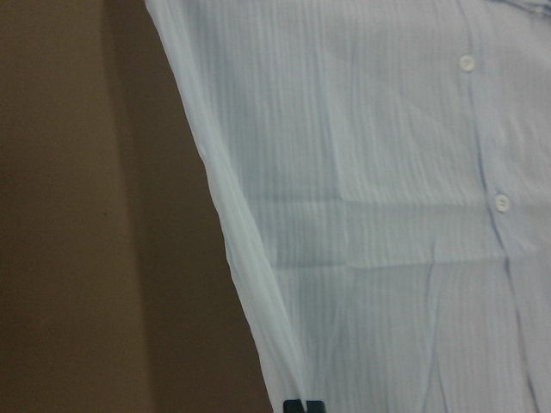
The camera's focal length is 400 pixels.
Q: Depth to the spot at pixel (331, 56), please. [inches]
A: 10.9 in
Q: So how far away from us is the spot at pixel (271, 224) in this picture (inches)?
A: 9.6 in
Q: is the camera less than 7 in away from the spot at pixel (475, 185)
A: Nope
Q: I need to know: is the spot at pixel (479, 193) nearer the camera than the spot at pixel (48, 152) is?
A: Nope
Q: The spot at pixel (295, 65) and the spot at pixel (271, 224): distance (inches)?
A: 4.4 in
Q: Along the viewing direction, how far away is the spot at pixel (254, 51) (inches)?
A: 10.5 in
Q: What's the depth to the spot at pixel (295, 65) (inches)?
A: 10.6 in
